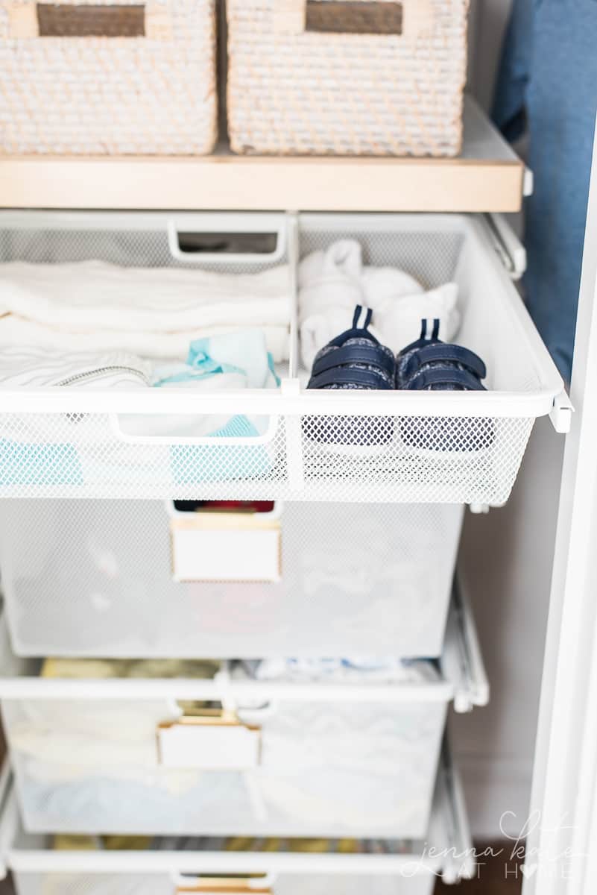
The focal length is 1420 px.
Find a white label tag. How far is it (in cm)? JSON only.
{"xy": [225, 554], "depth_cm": 112.5}
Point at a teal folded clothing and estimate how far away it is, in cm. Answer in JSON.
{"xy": [220, 376], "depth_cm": 104.8}
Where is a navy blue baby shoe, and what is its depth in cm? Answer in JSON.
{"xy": [353, 373], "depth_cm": 99.5}
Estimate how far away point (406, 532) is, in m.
1.126
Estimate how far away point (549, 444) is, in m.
1.445
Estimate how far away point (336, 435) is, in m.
0.967
